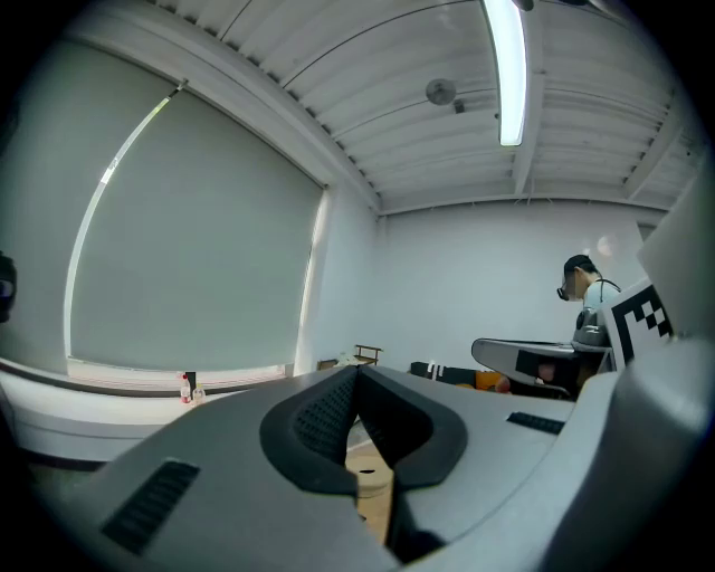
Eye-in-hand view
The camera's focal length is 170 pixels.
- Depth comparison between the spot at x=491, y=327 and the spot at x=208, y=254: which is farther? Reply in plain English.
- I think the spot at x=491, y=327.
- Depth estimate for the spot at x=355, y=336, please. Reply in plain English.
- Maybe 7.6 feet.
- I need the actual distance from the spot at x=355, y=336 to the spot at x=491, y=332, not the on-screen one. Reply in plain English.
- It's about 6.0 feet.
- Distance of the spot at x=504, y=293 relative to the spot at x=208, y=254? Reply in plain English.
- Around 10.4 feet, point to point.
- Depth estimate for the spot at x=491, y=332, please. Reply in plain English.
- Roughly 6.0 feet from the viewpoint.
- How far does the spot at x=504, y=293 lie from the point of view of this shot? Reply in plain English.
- 6.0 feet.
